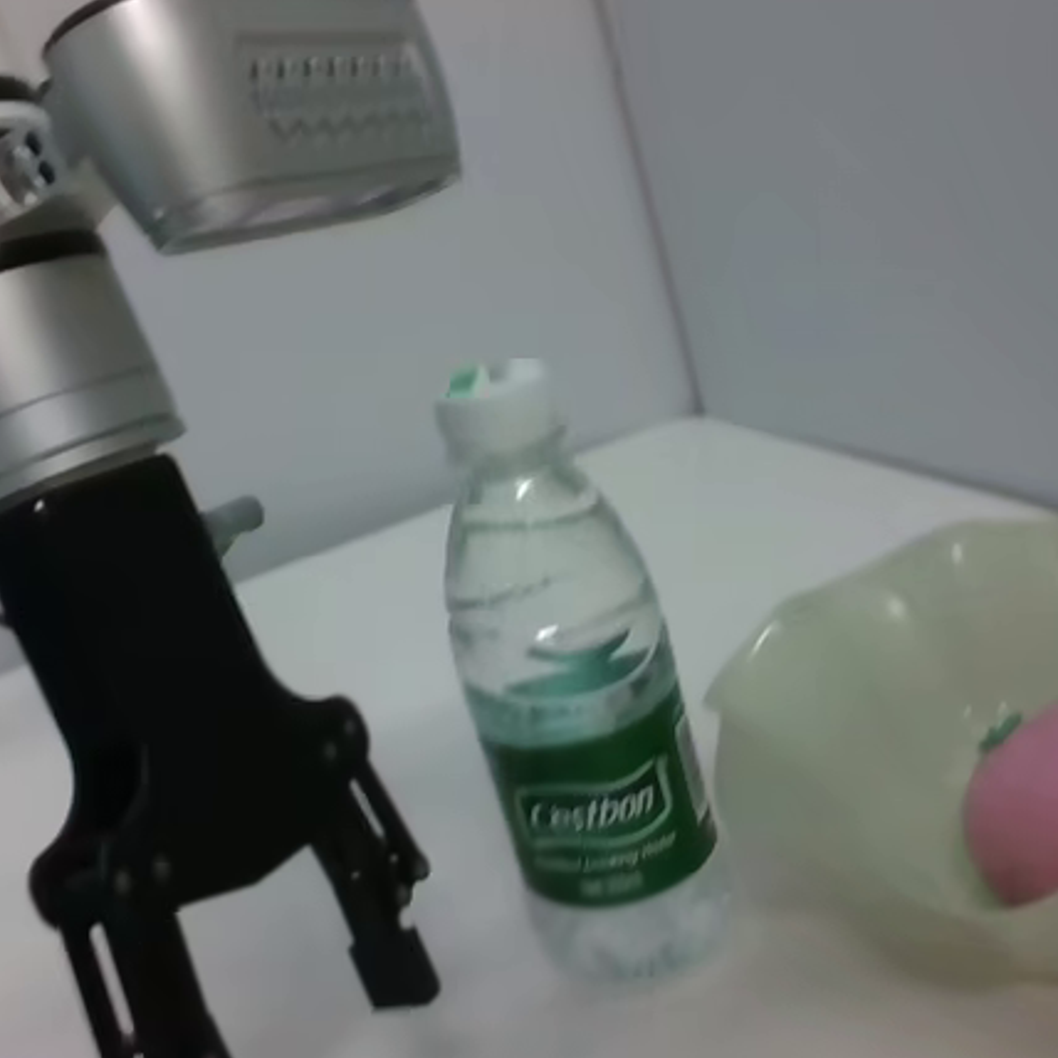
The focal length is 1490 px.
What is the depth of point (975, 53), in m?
0.588
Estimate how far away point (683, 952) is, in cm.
41.9
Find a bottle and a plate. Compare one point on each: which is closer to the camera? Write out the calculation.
Bottle: at (577, 727), depth ≈ 39.2 cm
Plate: at (898, 718), depth ≈ 48.0 cm
Comparison: 39.2 < 48.0
Closer to the camera: bottle
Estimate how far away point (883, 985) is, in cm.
39.6
